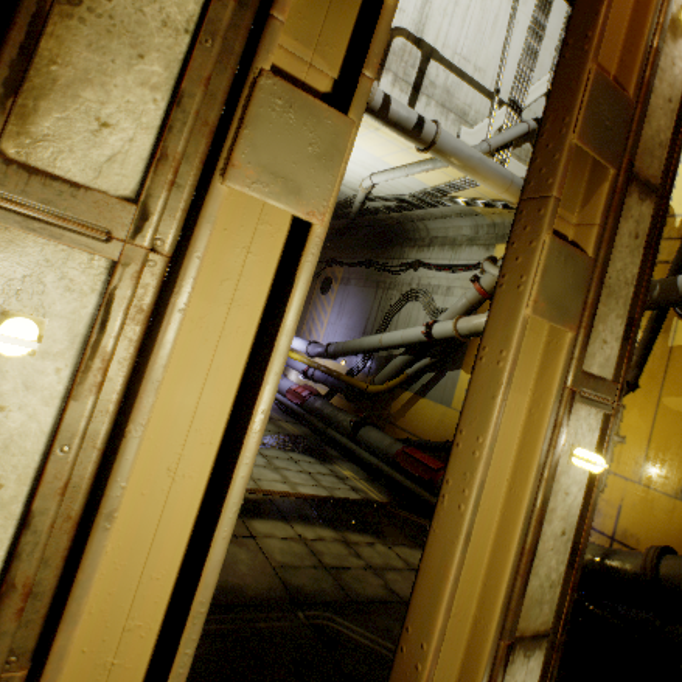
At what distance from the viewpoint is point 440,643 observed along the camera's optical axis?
8.89 feet

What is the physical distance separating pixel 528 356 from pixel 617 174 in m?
1.30

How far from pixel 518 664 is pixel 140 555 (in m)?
2.42

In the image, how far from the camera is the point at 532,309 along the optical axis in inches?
105

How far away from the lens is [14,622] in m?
1.78

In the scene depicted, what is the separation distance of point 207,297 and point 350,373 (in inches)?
607

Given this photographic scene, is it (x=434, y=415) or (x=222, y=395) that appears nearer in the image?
(x=222, y=395)

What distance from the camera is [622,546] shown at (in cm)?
865

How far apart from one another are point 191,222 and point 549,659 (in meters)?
3.35

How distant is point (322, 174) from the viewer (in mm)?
1983

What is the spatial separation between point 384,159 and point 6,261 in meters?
10.6

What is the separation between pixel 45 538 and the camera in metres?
1.78

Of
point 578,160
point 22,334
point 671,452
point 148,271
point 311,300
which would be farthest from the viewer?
point 311,300

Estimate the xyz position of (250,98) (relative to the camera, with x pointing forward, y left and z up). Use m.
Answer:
(1.80, 0.34, 0.91)

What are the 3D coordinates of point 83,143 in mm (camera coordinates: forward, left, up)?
(1671, 868, 672)

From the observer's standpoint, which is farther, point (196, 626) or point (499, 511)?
point (499, 511)

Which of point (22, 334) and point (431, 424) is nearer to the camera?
point (22, 334)

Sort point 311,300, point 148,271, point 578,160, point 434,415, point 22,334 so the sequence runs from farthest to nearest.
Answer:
point 311,300
point 434,415
point 578,160
point 148,271
point 22,334

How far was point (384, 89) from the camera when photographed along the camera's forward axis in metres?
8.48

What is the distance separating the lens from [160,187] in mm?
1748

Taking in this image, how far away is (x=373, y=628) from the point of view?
5709 mm

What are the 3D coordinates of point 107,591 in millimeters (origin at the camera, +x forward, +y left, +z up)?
(2049, 878, -937)

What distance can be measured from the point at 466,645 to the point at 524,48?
35.5ft
